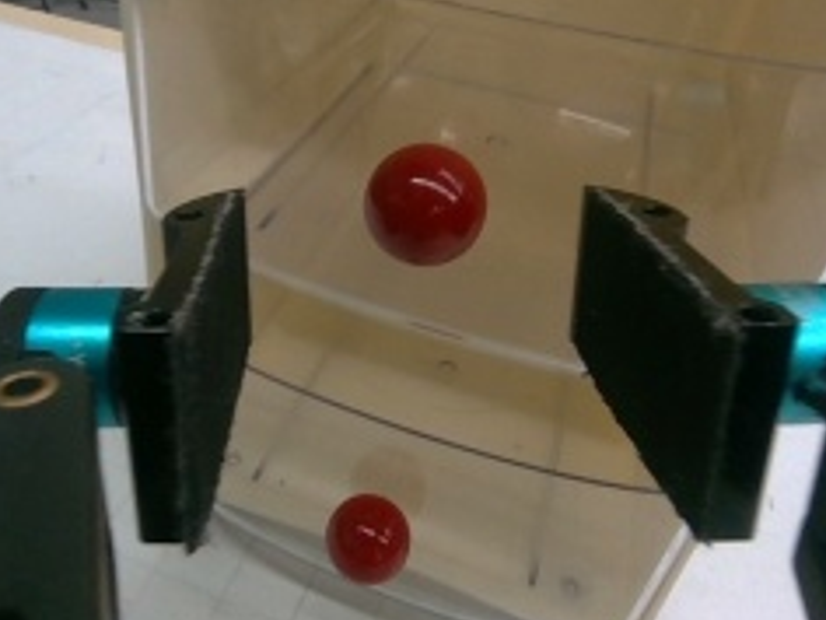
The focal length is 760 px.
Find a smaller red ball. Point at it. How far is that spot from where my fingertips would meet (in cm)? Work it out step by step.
Where the fingertips would meet: pixel (395, 264), depth ≈ 11.2 cm
Smaller red ball: pixel (365, 527), depth ≈ 15.1 cm
Ahead = object depth - fingertip depth = 15.1 - 11.2 = 3.9 cm
Right of the fingertips ≈ -0.3 cm
Down from the fingertips ≈ 5.4 cm
Total distance = sqrt(ahead^2 + right^2 + down^2) = sqrt(3.9^2 + (-0.3)^2 + 5.4^2) = 6.7 cm
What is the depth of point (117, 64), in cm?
47.2
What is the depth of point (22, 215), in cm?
32.9
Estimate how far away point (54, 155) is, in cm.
37.2
